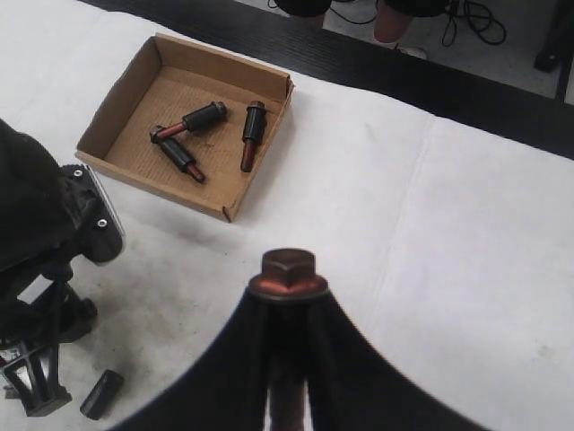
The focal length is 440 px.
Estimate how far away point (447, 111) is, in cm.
45.8
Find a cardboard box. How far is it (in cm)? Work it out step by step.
Location: (174, 76)
Edges: (154, 193), (213, 49)
Apparent span = sqrt((213 - 154)^2 + (193 - 49)^2) = 156 px
Actual span: about 15.6 cm
Distance = focal length * actual span / apparent span = 440 * 15.6 / 156 = 44.0 cm
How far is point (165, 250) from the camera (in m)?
0.406
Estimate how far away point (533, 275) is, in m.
0.393
